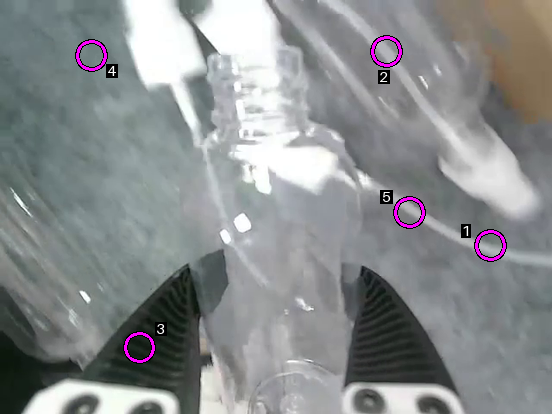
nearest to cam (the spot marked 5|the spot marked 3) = spot marked 3
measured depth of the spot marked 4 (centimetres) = 15.5
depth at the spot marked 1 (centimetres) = 18.2
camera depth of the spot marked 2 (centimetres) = 15.2
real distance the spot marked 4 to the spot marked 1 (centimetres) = 19.1
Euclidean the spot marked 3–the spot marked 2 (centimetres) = 13.4
